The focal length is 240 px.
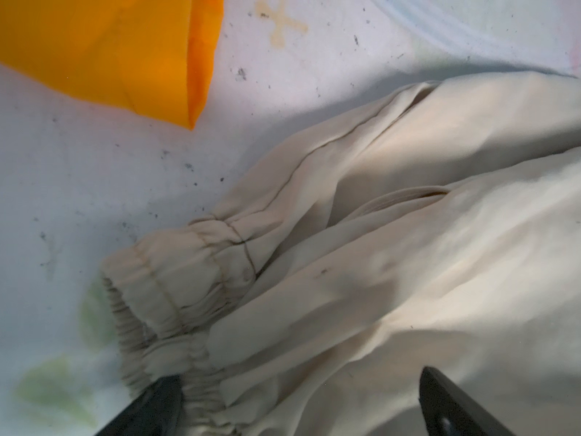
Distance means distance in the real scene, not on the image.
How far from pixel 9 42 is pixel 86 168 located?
0.113 ft

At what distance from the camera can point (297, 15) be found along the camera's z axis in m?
0.116

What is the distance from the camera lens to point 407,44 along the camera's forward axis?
5.42 inches

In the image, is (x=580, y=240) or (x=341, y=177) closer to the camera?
(x=341, y=177)

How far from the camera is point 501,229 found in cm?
13.0

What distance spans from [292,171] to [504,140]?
0.142 meters

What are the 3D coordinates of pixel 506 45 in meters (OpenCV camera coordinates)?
(0.143, -0.106, 0.165)

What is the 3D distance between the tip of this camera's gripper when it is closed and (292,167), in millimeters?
79

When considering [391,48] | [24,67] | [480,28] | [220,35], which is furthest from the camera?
[480,28]

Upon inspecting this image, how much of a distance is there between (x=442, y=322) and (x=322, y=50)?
0.501 feet

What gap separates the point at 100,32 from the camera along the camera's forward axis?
8.2cm

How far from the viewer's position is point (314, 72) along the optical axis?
120 mm

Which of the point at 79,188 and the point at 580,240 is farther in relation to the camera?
the point at 580,240

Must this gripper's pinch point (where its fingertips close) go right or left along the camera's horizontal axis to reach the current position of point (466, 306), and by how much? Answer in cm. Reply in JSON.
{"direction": "right", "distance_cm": 10.5}

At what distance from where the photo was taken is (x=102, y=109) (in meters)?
0.094

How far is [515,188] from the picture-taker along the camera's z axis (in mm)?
130

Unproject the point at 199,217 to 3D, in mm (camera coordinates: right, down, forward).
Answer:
(-37, 0, 102)

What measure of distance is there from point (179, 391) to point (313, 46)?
14.7 cm

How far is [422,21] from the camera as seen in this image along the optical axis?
0.461ft

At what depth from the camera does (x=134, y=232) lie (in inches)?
3.85

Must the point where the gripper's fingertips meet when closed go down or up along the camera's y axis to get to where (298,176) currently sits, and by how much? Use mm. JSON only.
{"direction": "up", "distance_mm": 74}

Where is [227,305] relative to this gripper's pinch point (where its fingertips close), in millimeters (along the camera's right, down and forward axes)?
(-27, -25, 5)

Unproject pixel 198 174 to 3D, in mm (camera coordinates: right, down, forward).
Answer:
(-38, -16, 105)

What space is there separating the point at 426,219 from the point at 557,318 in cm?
15.6

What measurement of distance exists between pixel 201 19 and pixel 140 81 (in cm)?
3.0

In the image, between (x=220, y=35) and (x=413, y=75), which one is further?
(x=413, y=75)

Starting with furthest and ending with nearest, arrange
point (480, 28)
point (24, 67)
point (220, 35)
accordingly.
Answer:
point (480, 28), point (220, 35), point (24, 67)
